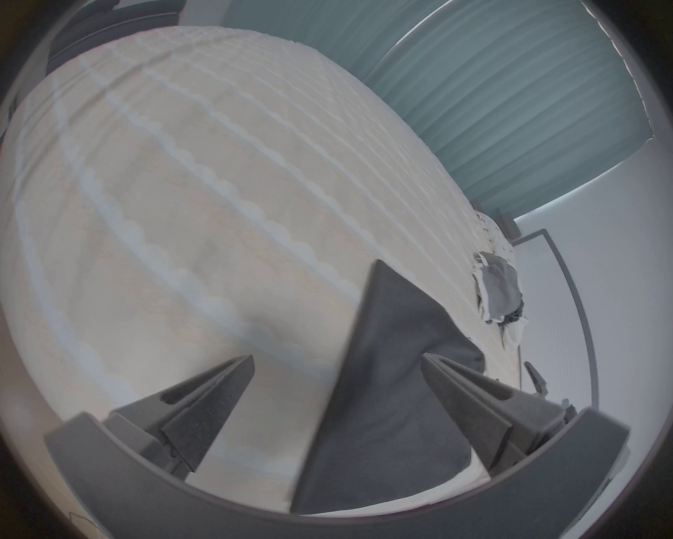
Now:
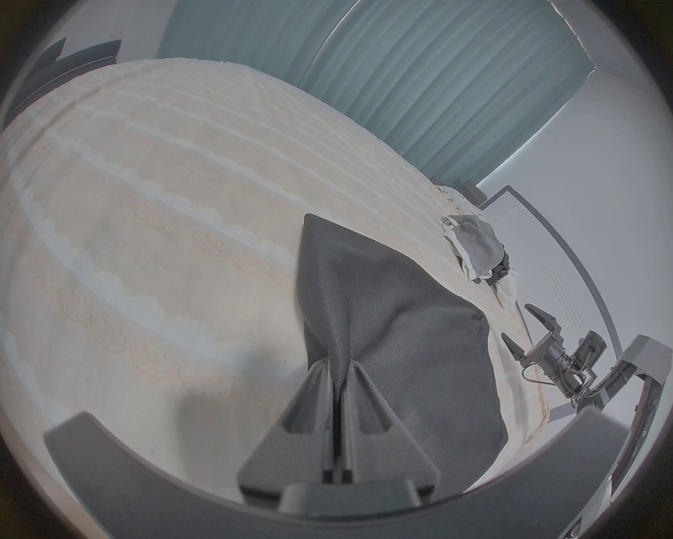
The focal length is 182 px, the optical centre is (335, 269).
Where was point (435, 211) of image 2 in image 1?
[470, 244]
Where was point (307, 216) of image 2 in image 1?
[377, 261]
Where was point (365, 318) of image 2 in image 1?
[401, 351]
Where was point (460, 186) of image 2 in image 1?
[498, 216]
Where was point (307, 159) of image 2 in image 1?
[376, 188]
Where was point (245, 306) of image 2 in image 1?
[330, 334]
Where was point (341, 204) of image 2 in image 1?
[398, 243]
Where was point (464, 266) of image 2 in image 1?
[481, 307]
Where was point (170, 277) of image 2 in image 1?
[280, 308]
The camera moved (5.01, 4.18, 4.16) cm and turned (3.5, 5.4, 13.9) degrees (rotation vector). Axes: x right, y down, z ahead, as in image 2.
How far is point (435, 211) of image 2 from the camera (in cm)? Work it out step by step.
Match in image 1: (470, 244)
Lens distortion: too large to triangulate
Depth by eye ≈ 56.4 cm
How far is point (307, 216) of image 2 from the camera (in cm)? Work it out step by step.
Match in image 1: (377, 261)
Lens distortion: small
Without the rotation = (377, 261) rotated by (-3.5, -5.4, -13.9) degrees = (358, 264)
Disparity in x = 358 - 307 = 51 px
Pixels from centre = 358 - 335 = 23 px
Depth = (focal length × move right - pixels from centre × move ahead) / disparity = (182 × 5.01 - 23 × 4.16) / 51 = (911.82 - 95.68) / 51 = 816.14 / 51 = 16.0 cm
